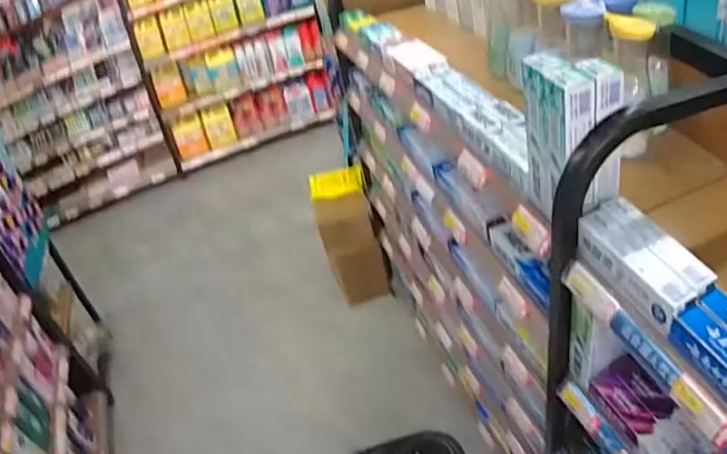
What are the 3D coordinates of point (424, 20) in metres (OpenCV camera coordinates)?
(0.165, -0.622, 1.601)

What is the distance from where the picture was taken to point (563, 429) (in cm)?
100.1

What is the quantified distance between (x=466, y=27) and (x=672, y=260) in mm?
988

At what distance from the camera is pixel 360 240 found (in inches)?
85.41

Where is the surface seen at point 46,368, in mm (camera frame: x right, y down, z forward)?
(-1145, 471, 1704)

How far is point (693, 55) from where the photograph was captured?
0.763 m

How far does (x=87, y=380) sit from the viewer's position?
6.652 feet

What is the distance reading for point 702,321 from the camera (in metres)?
0.514

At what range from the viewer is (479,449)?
1.649 m

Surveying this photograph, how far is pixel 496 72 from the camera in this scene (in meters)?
1.110

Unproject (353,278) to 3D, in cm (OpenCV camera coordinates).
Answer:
(-4.3, 20.6, 225.0)

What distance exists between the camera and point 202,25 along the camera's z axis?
9.180ft

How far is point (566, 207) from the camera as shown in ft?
2.208
